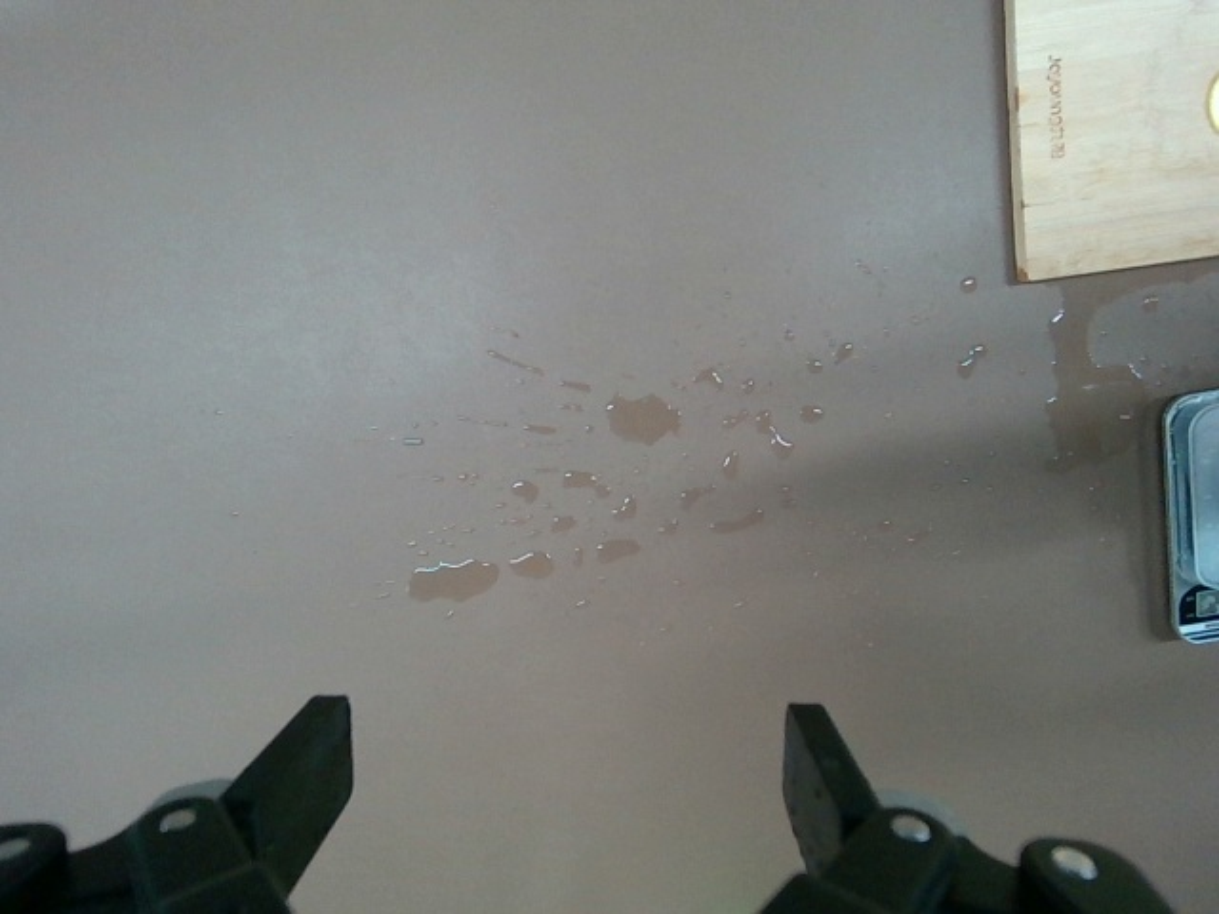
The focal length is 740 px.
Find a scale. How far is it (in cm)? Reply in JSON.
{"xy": [1191, 417], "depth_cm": 54.7}
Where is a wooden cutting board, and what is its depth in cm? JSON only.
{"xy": [1111, 77], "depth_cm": 52.3}
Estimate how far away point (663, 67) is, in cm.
53.1
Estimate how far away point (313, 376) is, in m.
0.565
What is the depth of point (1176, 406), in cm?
55.5
